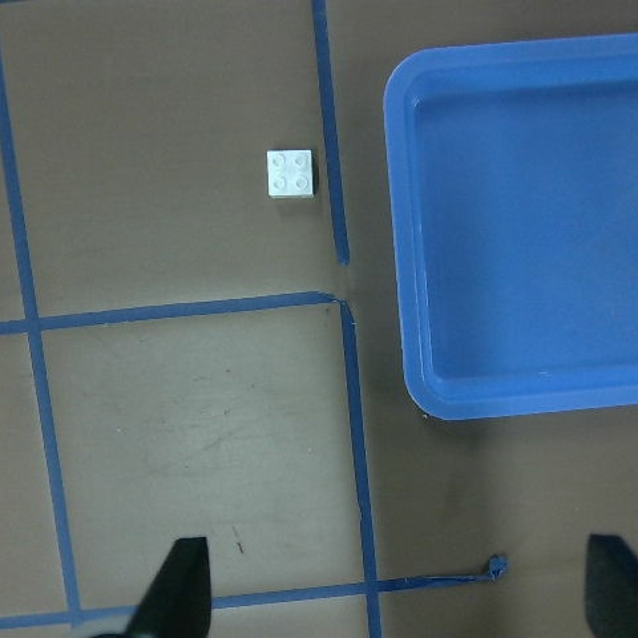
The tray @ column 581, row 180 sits 38.8 centimetres from the gripper's fingertips.
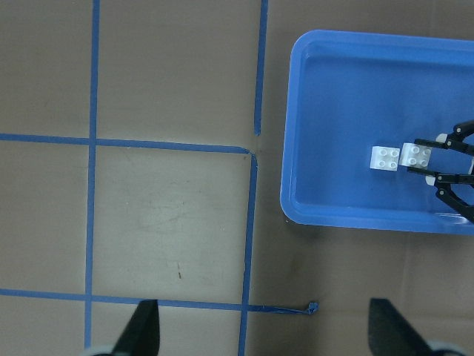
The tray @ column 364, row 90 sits 42.1 centimetres from the gripper's fingertips.
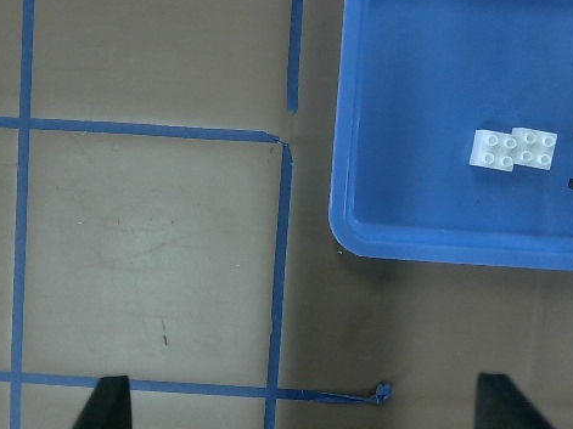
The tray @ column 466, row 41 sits 42.4 centimetres from the gripper's fingertips.
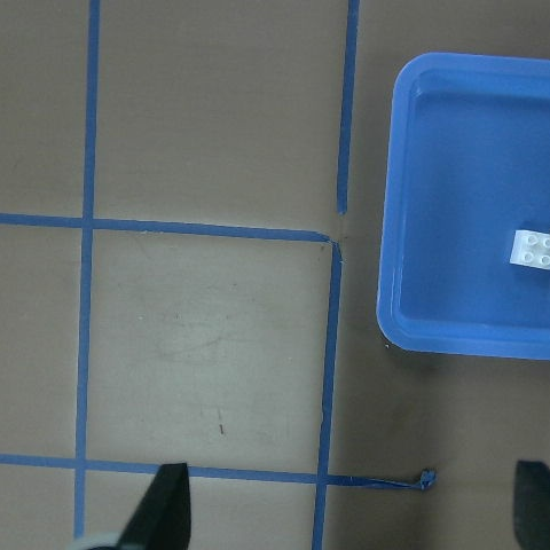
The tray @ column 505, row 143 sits 42.2 centimetres from the gripper's fingertips.
